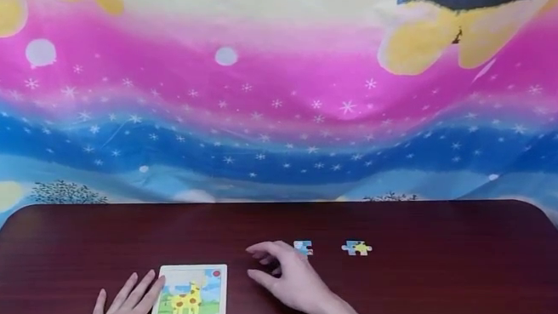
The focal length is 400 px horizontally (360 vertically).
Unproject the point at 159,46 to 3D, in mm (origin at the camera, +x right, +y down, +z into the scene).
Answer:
(-148, -152, 477)

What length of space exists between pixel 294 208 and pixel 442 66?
44.6 centimetres

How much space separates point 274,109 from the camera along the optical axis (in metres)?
0.54

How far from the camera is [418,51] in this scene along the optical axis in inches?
19.13

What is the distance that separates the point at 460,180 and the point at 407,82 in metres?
0.34

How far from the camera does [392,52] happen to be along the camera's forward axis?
0.49 meters

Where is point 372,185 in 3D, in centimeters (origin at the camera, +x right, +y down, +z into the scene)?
(17.1, 5.8, 76.6)

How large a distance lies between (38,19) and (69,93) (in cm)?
11.6

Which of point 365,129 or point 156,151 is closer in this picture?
point 365,129

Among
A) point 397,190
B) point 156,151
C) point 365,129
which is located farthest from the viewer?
point 397,190

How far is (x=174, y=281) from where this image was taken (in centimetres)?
62.8

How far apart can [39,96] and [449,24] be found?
52.6 cm

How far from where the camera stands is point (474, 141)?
2.316ft

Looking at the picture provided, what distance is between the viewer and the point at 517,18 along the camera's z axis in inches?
18.90

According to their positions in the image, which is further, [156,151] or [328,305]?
[156,151]

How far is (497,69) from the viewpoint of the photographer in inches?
24.18

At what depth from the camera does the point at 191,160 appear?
66.2cm

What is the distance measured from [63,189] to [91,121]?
0.23 m

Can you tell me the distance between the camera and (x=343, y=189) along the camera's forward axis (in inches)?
29.56

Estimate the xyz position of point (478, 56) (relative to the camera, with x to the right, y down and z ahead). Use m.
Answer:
(0.237, -0.135, 0.500)

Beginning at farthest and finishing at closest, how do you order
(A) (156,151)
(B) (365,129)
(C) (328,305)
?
(A) (156,151), (B) (365,129), (C) (328,305)

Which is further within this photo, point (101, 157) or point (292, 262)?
point (101, 157)

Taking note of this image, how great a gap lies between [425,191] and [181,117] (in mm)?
488
